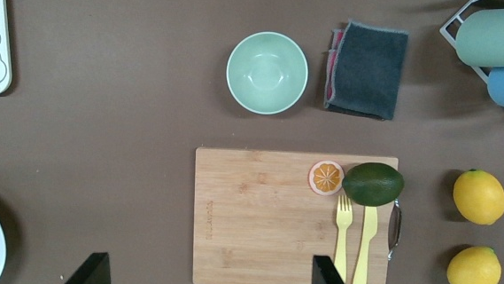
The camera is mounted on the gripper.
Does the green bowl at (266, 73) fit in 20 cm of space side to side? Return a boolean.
true
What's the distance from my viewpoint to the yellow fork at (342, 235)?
Around 56.7 cm.
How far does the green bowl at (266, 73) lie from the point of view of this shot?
Estimated at 54.8 cm.
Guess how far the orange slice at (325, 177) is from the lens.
About 55.6 cm from the camera.
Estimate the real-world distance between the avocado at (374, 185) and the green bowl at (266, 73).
My estimate is 23.6 cm.
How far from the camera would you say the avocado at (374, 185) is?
49.9 cm, roughly.
